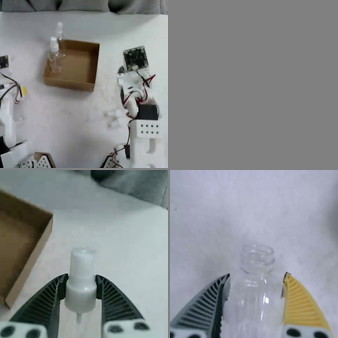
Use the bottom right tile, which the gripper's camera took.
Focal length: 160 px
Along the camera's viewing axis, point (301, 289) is 114 mm out.
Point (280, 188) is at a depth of 166 mm.
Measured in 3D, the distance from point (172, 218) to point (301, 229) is 137 mm.
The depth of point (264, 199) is 166 mm.
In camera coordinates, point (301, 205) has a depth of 167 mm.
